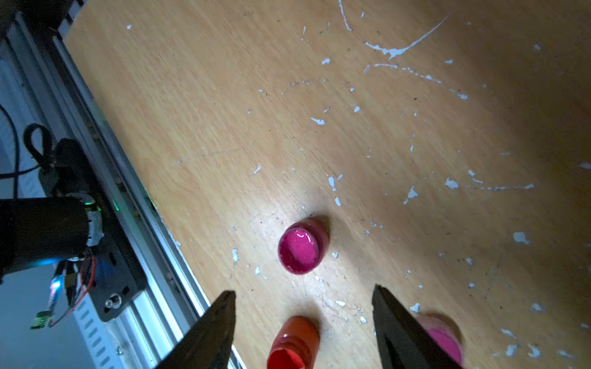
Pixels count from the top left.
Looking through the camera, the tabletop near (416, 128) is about 15.0 cm away.
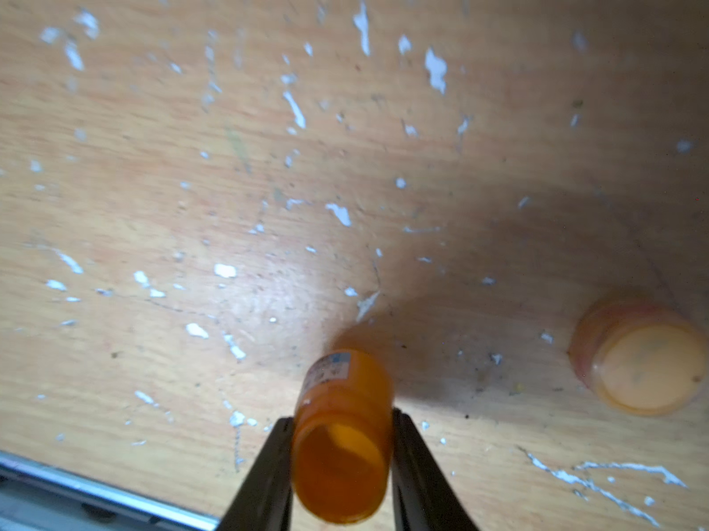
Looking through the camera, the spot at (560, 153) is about 9.5 cm away.
